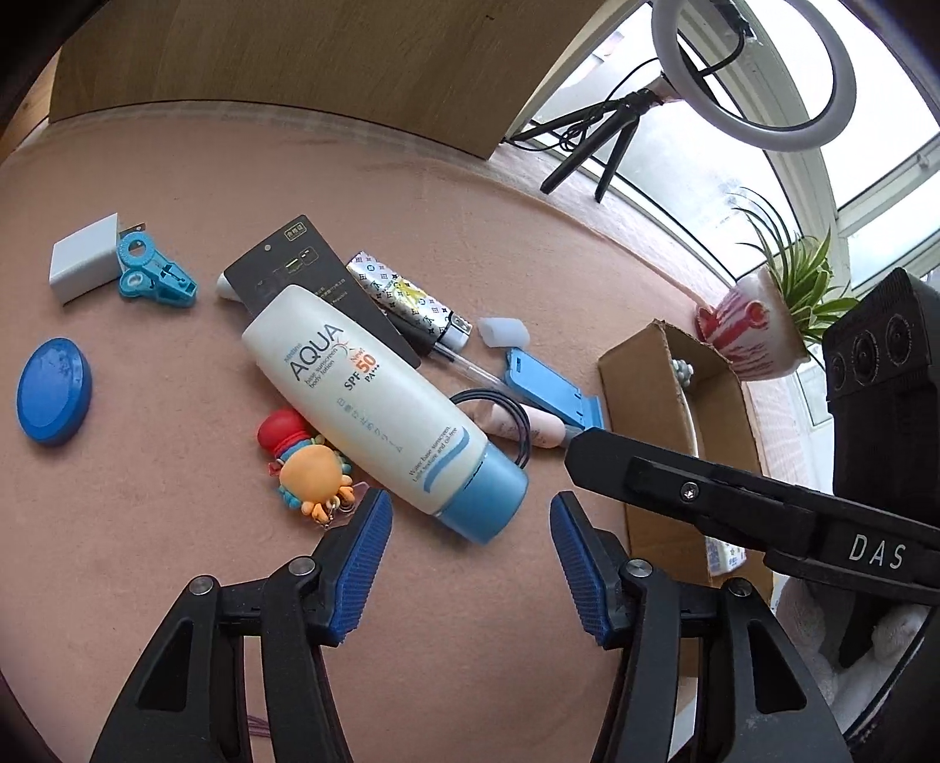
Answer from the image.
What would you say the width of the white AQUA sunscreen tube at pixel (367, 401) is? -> Roughly 46 millimeters.
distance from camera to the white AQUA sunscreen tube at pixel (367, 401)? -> Roughly 139 millimeters.
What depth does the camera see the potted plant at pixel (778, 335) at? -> Roughly 340 millimeters.
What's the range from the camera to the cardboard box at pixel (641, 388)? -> Roughly 234 millimeters.
